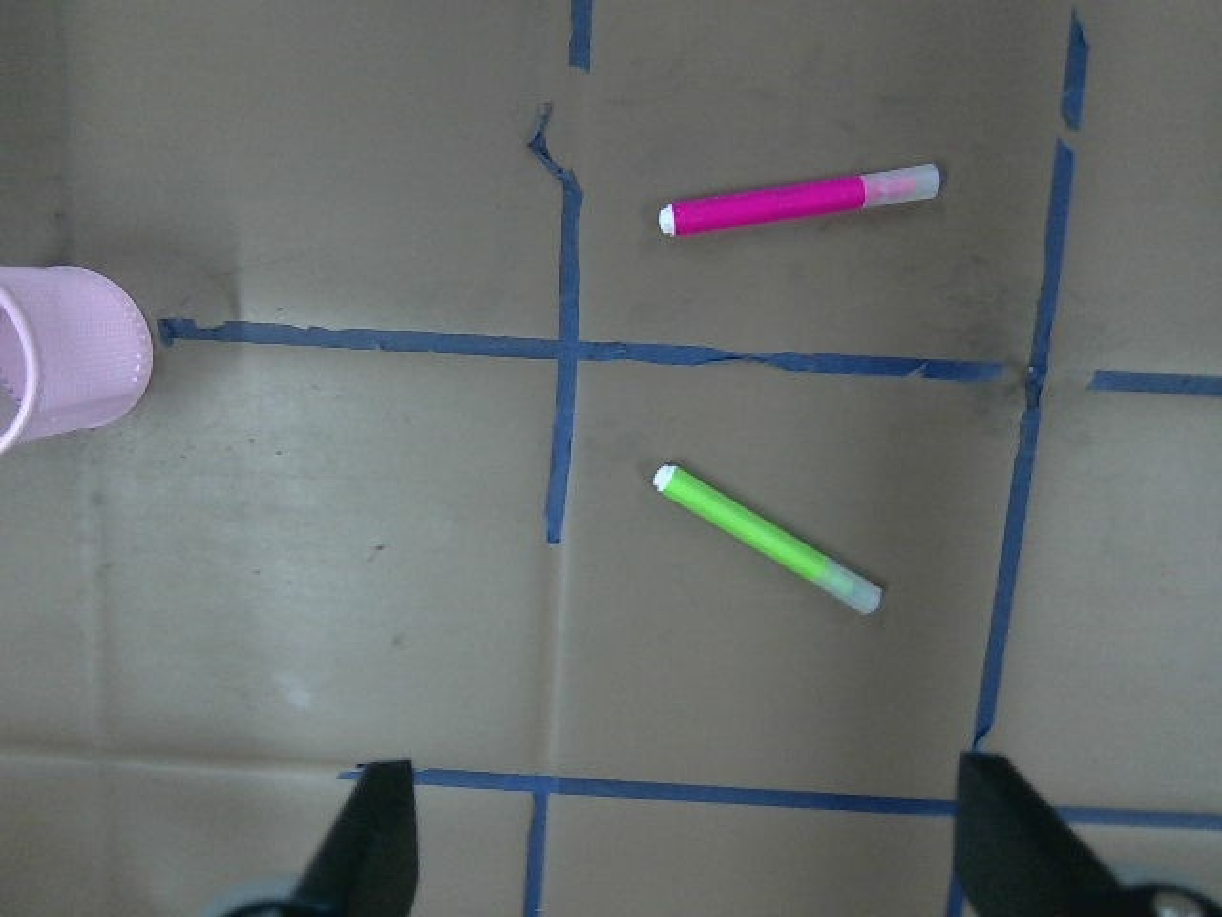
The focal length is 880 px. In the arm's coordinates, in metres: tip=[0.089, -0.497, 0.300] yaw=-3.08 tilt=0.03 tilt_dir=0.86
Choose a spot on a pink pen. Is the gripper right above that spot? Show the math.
Pink pen: at (791, 201)
Going straight down, the gripper lands at: (652, 503)
Offset right in the image ≈ 0.068 m
Offset up in the image ≈ 0.150 m
Image right, in the arm's axes = (cos(yaw), sin(yaw)) = (cos(-3.08), sin(-3.08)) = (-0.998, -0.062)
Image up, in the arm's axes = (-sin(yaw), cos(yaw)) = (0.062, -0.998)
Move = offset right × image right + offset up × image up = 0.068 × (-0.998, -0.062) + 0.150 × (0.062, -0.998) = (-0.059, -0.154) m
Target = tip + move = (0.089, -0.497) + (-0.059, -0.154) = (0.030, -0.651) m
Length of the move = √((-0.059)² + (-0.154)²) = 0.165 m
Lined up (within 0.02 m)? 0.165 ≥ 0.02, so no
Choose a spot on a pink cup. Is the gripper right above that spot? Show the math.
Pink cup: at (73, 333)
Going straight down, the gripper lands at: (652, 503)
Offset right in the image ≈ -0.253 m
Offset up in the image ≈ 0.091 m
Image right, in the arm's axes = (cos(yaw), sin(yaw)) = (cos(-3.08), sin(-3.08)) = (-0.998, -0.062)
Image up, in the arm's axes = (-sin(yaw), cos(yaw)) = (0.062, -0.998)
Move = offset right × image right + offset up × image up = -0.253 × (-0.998, -0.062) + 0.091 × (0.062, -0.998) = (0.258, -0.075) m
Target = tip + move = (0.089, -0.497) + (0.258, -0.075) = (0.347, -0.572) m
Length of the move = √(0.258² + (-0.075)²) = 0.269 m
Lined up (within 0.02 m)? 0.269 ≥ 0.02, so no
